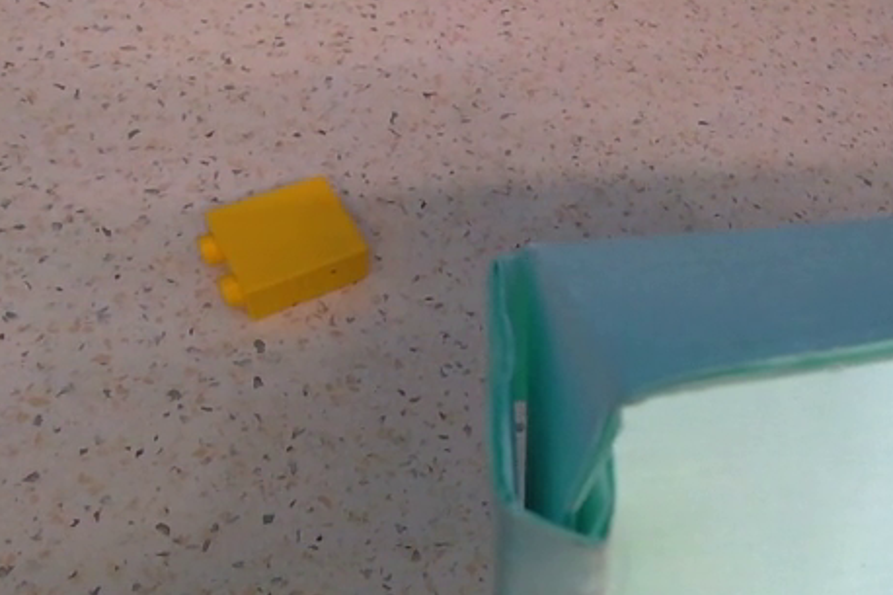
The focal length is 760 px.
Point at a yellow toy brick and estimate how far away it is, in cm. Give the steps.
Location: (291, 246)
Endpoints: (228, 266), (352, 219)
Span in the image = √((352 - 228)² + (266 - 219)²) = 133 px
Physical span ≈ 3.9 cm
Distance = focal length · physical span / span in the image = 760 · 3.9 / 133 = 22.3 cm
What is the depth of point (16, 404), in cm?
20.1
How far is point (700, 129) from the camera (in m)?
0.304
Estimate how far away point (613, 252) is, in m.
0.084
